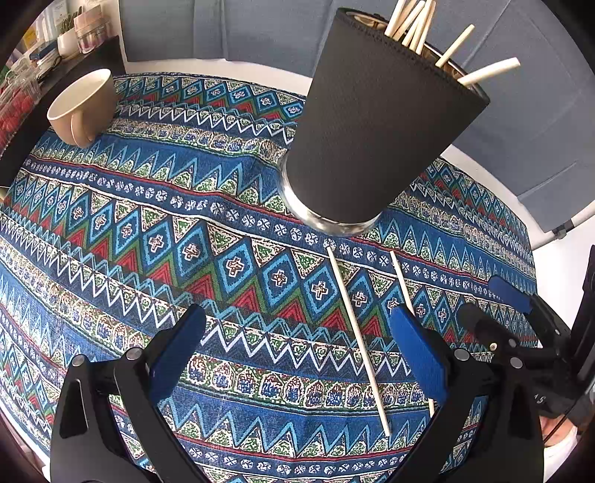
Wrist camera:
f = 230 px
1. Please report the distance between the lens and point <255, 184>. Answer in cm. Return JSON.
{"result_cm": 20.8}
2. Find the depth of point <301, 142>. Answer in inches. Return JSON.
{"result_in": 6.3}
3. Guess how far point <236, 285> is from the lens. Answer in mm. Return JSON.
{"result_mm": 174}
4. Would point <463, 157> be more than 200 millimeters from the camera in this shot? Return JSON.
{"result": true}
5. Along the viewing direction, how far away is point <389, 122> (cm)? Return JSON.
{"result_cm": 9.9}
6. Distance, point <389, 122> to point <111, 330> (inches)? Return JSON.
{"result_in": 9.5}
